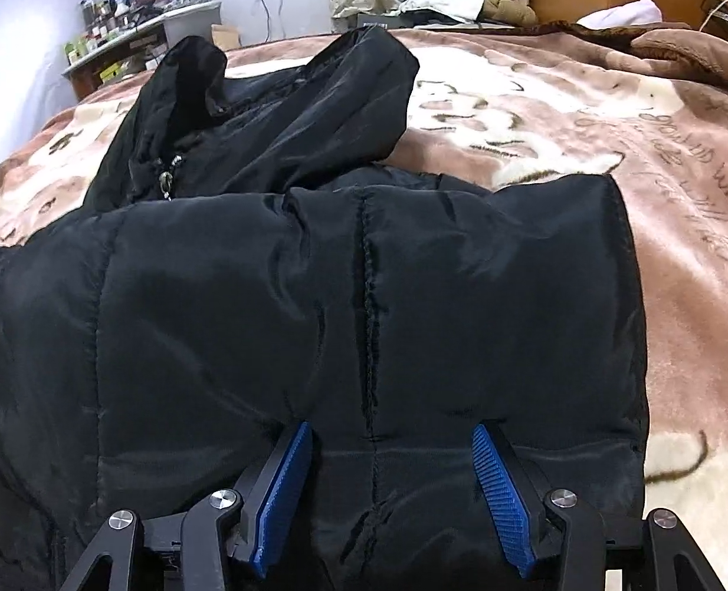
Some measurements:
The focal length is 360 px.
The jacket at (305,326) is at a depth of 112 millimeters.
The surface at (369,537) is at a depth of 87 millimeters.
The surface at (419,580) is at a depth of 78 millimeters.
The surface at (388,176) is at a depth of 199 millimeters.
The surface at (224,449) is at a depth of 99 millimeters.
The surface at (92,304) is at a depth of 110 millimeters.
